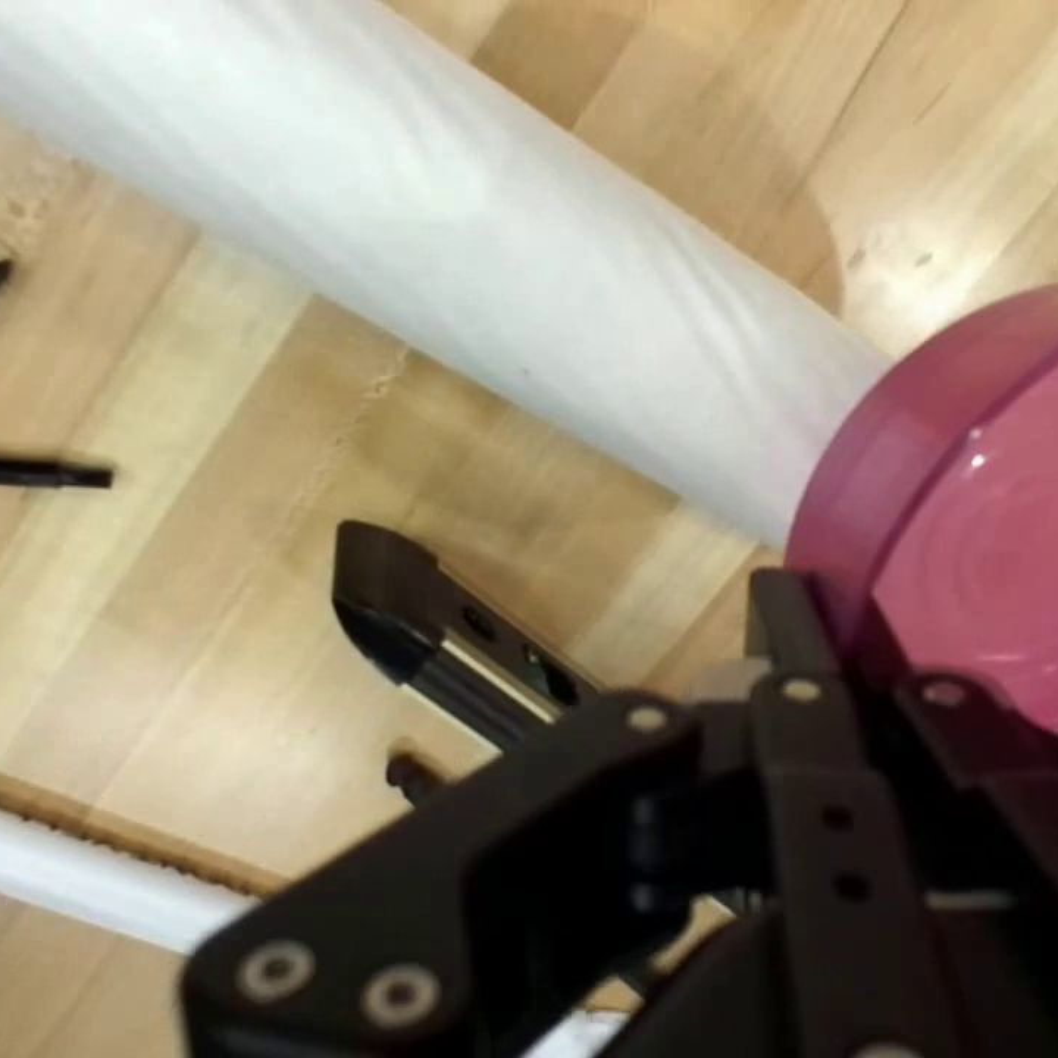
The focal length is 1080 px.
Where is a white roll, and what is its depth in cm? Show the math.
Position in the image: (288, 115)
Edges: (329, 295), (462, 61)
Apparent size = √((462 − 329)² + (295 − 61)²) = 269 px
Actual size ≈ 5.0 cm
Distance = focal length × actual size / apparent size = 1080 × 5.0 / 269 = 20.1 cm
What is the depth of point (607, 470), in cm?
27.9
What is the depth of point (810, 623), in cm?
14.7
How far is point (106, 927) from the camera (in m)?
0.312
